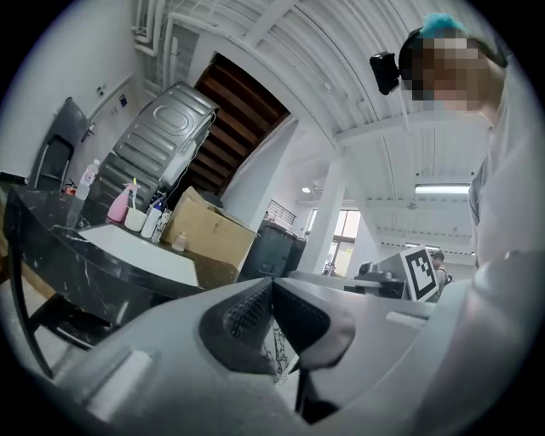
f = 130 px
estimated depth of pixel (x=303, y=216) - 12.4 ft
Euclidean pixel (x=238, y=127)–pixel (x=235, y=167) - 2.3 ft
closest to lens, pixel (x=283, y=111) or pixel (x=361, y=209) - pixel (x=283, y=111)
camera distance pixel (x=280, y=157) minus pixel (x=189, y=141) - 1.6 ft
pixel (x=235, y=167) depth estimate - 7.3 ft
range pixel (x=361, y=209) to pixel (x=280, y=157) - 8.5 ft
